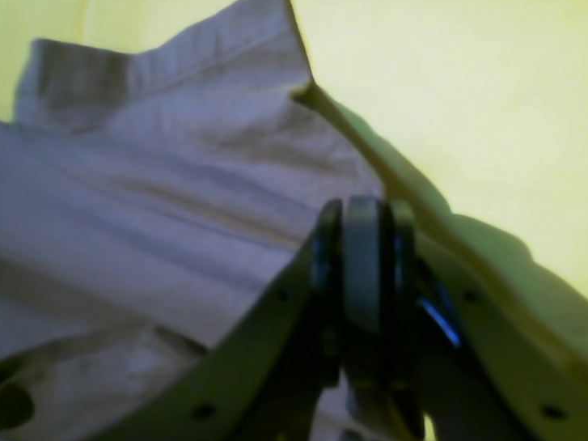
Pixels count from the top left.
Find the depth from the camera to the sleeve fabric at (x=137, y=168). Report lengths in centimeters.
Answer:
19.6
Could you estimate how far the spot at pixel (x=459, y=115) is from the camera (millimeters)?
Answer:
127
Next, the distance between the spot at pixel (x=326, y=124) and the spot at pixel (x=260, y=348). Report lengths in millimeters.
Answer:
94
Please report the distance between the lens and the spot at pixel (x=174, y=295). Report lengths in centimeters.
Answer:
18.7
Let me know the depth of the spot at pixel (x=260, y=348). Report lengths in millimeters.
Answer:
71
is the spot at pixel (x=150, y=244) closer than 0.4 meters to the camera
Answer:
yes
